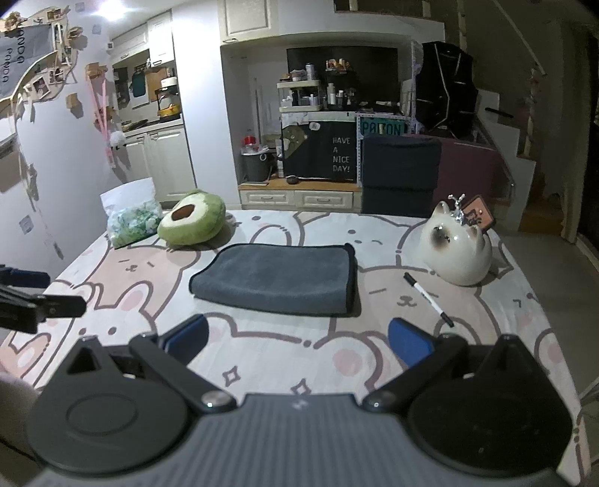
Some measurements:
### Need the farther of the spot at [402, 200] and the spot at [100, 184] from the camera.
the spot at [402, 200]

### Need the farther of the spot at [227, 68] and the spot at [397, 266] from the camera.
the spot at [227, 68]

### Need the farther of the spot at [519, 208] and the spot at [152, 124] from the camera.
the spot at [152, 124]

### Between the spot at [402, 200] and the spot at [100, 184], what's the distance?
around 1.44 meters

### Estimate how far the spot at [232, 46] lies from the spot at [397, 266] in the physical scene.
around 2.19 meters

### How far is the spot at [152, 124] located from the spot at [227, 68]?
around 0.94 meters

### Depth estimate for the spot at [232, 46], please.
around 1.72 meters

